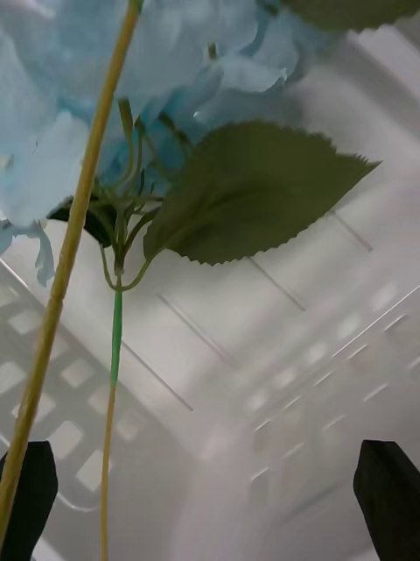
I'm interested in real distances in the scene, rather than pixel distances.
The vector from the spot at pixel x=379, y=136 to the spot at pixel x=109, y=387 has a length of 9 inches.
The depth at the spot at pixel x=108, y=262 is 9 inches.
The depth of the spot at pixel x=336, y=98 is 7 inches.
The camera sees the spot at pixel x=379, y=136 at a depth of 7 inches.
From the viewpoint of this photo, the spot at pixel x=109, y=387 is 9 inches away.
In camera coordinates, the spot at pixel x=231, y=319 has a depth of 9 inches.
From the lens, the spot at pixel x=166, y=526 is about 7 inches away.
The picture puts the spot at pixel x=259, y=418 at a depth of 9 inches.
